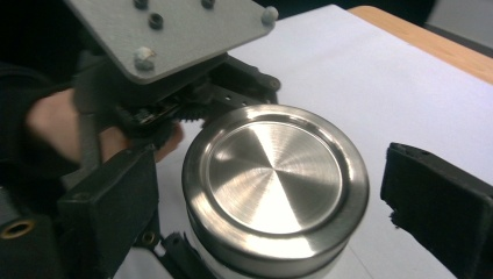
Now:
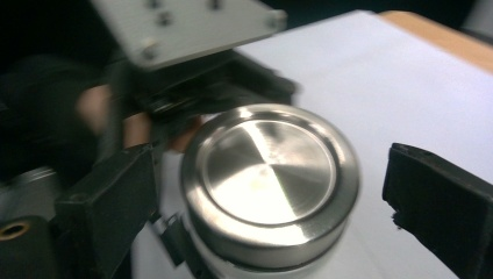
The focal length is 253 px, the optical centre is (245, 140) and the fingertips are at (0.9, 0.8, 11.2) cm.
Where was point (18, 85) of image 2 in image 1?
out of view
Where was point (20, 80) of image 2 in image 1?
out of view
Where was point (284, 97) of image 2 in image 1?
[268, 94]
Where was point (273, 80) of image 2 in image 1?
[259, 78]
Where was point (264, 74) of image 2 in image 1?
[250, 73]
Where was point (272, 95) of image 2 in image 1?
[255, 94]
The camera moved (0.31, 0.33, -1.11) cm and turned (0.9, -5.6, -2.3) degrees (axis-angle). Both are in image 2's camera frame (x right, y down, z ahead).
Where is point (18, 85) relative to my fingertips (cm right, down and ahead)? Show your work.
In image 1: out of view, so can't triangulate
Depth by eye ≈ 22.4 cm
Right of the camera ≈ -20.3 cm
Down from the camera ≈ -4.9 cm
From the fingertips = (right, down, depth) − fingertips = (-20.3, -4.9, 22.4) − (0.9, 0.8, 11.2) = (-21.2, -5.7, 11.2) cm
Between the fingers? no
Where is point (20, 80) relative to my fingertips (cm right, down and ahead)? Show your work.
In image 1: out of view, so can't triangulate
Depth by eye ≈ 22.4 cm
Right of the camera ≈ -20.1 cm
Down from the camera ≈ -5.3 cm
From the fingertips = (right, down, depth) − fingertips = (-20.1, -5.3, 22.4) − (0.9, 0.8, 11.2) = (-21.0, -6.1, 11.2) cm
Between the fingers? no
